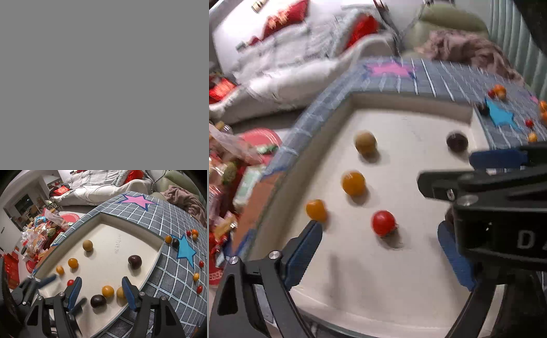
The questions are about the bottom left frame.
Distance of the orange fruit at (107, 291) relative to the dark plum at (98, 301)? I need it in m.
0.023 metres
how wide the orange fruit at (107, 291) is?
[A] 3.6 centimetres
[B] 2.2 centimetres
B
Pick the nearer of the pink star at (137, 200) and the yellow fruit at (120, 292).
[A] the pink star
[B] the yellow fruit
B
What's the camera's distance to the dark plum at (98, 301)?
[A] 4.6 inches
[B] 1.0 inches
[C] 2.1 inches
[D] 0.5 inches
A
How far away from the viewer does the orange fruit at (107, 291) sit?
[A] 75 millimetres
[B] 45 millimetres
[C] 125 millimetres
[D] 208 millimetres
C
